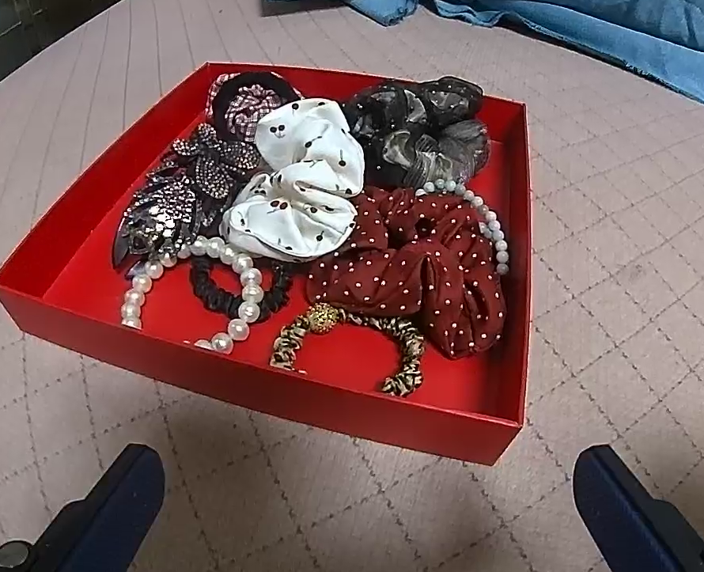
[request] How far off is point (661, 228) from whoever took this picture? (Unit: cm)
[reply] 27.2 centimetres
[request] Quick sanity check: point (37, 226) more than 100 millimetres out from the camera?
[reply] Yes
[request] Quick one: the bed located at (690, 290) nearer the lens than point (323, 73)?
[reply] Yes
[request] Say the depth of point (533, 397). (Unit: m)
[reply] 0.193 metres
